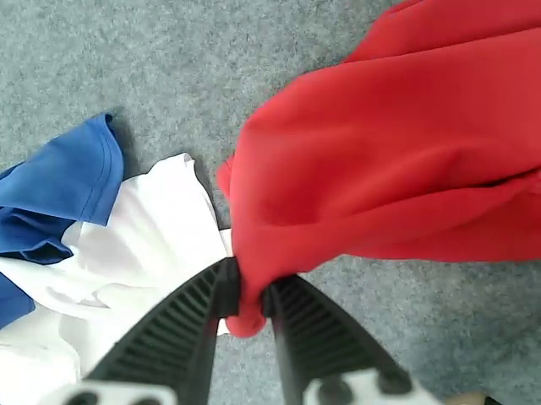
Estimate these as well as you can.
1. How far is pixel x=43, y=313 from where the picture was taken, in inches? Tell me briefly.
It's roughly 10.4 in from the lens.
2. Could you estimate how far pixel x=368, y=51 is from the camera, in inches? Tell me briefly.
About 8.7 in from the camera.
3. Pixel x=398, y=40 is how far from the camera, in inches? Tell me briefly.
That's 8.4 in.
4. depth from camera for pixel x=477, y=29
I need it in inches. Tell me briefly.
The depth is 8.0 in.
